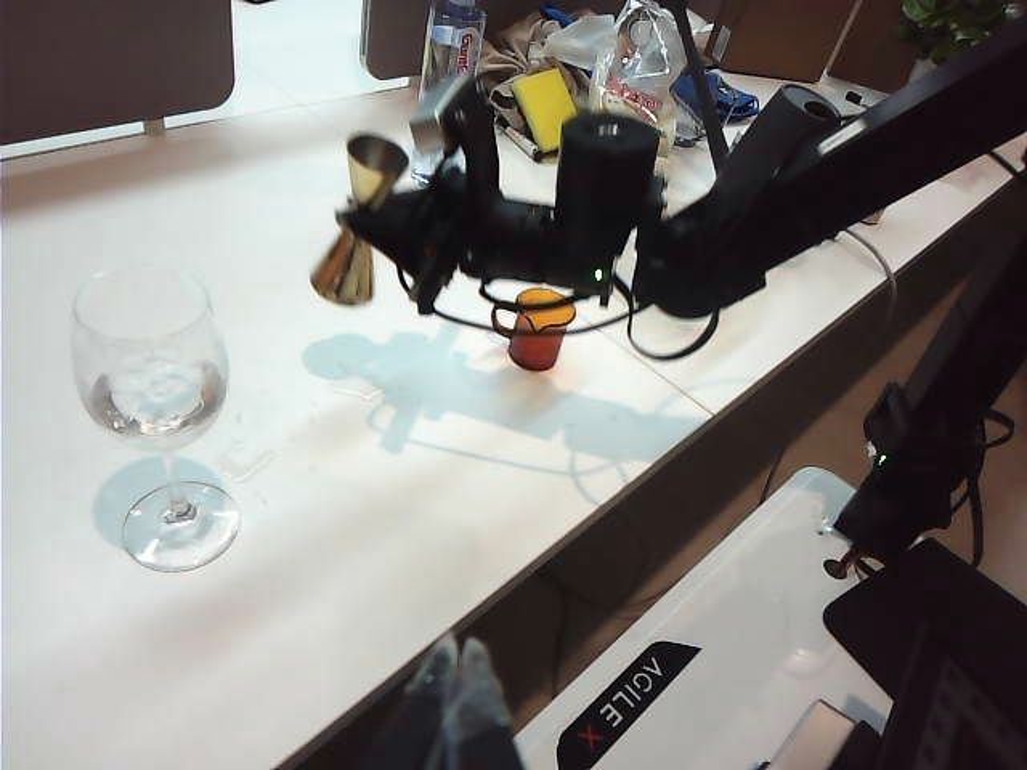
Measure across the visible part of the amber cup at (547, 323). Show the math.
Physical span ≈ 7.0 cm
Edges: (509, 343), (573, 310)
Span in pixels = √((573 - 509)² + (343 - 310)²) = 72 px
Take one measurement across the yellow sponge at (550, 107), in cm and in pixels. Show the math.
Physical span ≈ 7.2 cm
Edges: (524, 119), (570, 99)
Span in pixels = √((570 - 524)² + (119 - 99)²) = 50 px
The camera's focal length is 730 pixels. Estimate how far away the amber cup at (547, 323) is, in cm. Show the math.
Depth = focal length · physical span / span in pixels = 730 · 7.0 / 72 = 71.0 cm
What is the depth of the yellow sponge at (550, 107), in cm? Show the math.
Depth = focal length · physical span / span in pixels = 730 · 7.2 / 50 = 105.1 cm
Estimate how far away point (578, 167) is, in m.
0.450
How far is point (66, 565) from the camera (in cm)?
47.7
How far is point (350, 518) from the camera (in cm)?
54.7
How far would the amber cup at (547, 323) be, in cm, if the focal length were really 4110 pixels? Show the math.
Depth = focal length · physical span / span in pixels = 4110 · 7.0 / 72 = 399.6 cm
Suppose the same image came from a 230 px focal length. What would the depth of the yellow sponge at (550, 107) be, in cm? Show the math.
Depth = focal length · physical span / span in pixels = 230 · 7.2 / 50 = 33.1 cm
